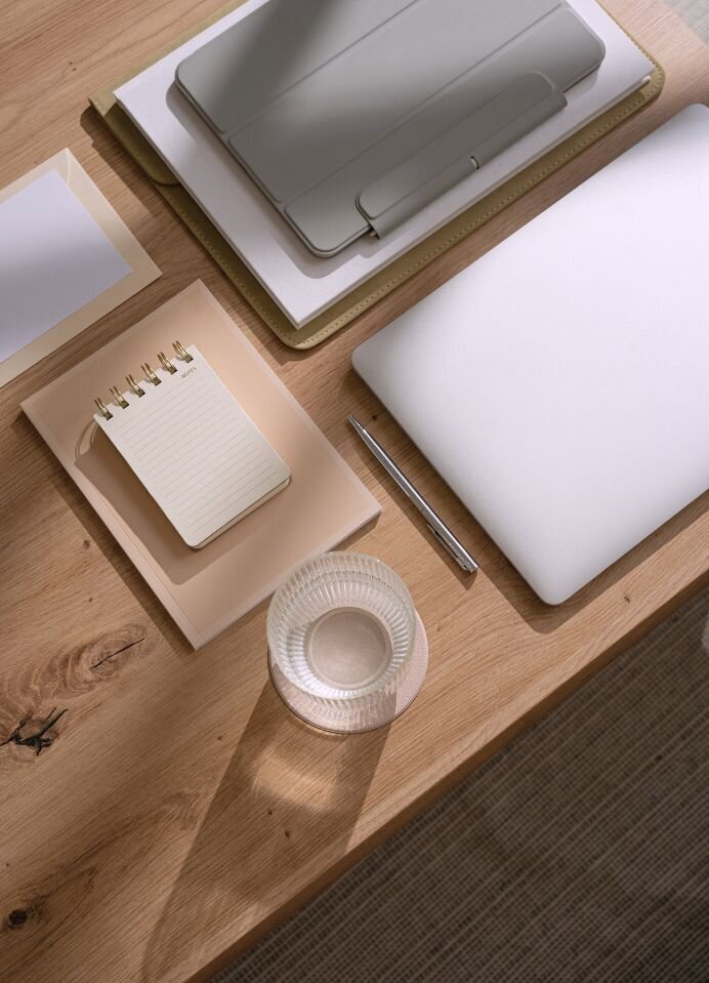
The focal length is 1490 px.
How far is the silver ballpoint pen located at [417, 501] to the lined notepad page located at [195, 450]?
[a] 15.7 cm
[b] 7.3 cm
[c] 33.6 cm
[a] 15.7 cm
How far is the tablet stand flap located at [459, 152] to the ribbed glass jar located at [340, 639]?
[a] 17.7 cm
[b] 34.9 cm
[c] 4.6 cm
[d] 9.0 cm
[b] 34.9 cm
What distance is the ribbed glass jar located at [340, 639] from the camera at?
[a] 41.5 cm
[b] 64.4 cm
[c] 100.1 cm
[c] 100.1 cm
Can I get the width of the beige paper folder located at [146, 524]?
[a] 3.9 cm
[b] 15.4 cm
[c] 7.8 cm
[b] 15.4 cm
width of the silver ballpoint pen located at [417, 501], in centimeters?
0.8 cm
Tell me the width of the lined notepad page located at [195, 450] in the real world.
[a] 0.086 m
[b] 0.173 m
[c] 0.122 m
[a] 0.086 m
